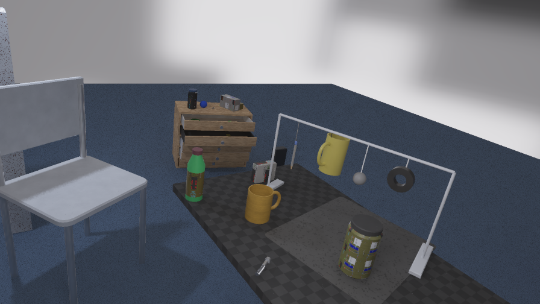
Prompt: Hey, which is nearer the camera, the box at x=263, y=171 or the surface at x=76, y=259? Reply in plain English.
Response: The box at x=263, y=171 is nearer.

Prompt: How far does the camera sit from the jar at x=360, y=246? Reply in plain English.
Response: Depth: 834 millimeters.

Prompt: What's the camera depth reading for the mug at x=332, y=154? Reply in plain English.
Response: Looks like 1046 millimeters.

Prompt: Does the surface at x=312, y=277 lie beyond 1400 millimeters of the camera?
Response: no

